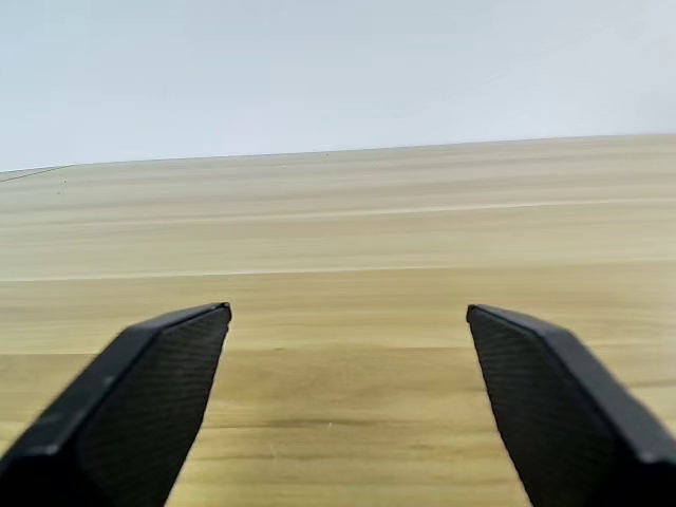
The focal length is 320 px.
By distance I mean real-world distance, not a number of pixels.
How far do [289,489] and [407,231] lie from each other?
21.0 cm

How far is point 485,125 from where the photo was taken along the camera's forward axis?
1.599ft

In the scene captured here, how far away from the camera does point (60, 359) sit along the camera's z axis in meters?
0.169

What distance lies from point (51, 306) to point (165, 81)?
15.61 inches

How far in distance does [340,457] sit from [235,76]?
509 millimetres

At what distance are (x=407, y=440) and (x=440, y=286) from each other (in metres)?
0.109

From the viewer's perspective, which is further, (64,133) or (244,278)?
(64,133)

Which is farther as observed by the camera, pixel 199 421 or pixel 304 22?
pixel 304 22

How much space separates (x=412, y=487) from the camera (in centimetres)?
10.3

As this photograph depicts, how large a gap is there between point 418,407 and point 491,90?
50.0 centimetres

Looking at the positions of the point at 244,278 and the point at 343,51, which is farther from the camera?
the point at 343,51

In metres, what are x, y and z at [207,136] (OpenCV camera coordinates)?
(-0.211, -0.216, 0.497)

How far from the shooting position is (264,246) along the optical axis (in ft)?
0.866

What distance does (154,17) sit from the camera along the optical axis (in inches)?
16.69

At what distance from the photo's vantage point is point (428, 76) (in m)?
0.453

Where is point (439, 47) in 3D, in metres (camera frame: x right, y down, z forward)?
(0.131, -0.312, 0.436)

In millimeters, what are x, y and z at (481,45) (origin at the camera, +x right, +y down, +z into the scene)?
(188, -315, 438)

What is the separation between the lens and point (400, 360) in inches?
5.91

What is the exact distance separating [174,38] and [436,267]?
482 millimetres

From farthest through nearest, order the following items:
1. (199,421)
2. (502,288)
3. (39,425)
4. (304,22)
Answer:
(304,22) > (502,288) > (199,421) > (39,425)

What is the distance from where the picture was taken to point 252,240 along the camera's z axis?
275 millimetres

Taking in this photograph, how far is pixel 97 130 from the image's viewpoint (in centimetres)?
50.0

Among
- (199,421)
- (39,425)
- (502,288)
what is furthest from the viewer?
(502,288)
